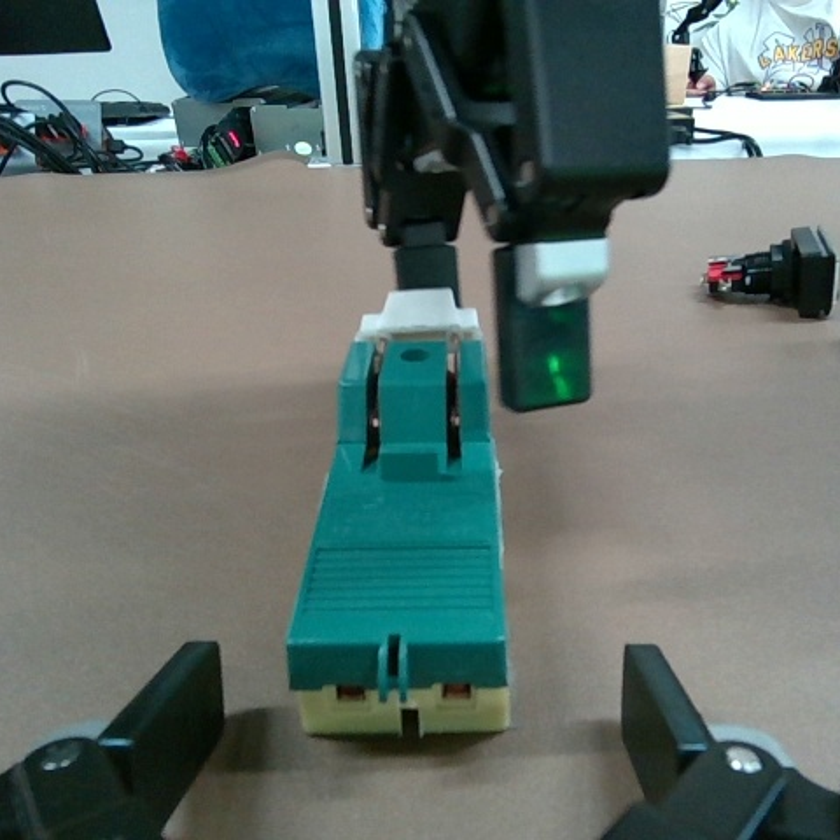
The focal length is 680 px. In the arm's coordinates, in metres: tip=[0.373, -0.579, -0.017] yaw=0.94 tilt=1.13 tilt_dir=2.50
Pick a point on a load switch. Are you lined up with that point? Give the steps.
Load switch: at (403, 557)
Spot straight below the gripper: (424, 683)
Gap right in the image ≈ -0.003 m
Gap up in the image ≈ 0.004 m
Image right, in the arm's axes = (cos(yaw), sin(yaw)) = (cos(0.94), sin(0.94)) = (0.590, 0.808)
Image up, in the arm's axes = (-sin(yaw), cos(yaw)) = (-0.808, 0.590)
Move = gap right × image right + gap up × image up = -0.003 × (0.590, 0.808) + 0.004 × (-0.808, 0.590) = (-0.005, 0.000) m
Target = tip + move = (0.373, -0.579) + (-0.005, 0.000) = (0.368, -0.579) m
Distance to move = √((-0.005)² + 0.000²) = 0.005 m
Lined up (within 0.02 m)? 0.005 < 0.02, so yes
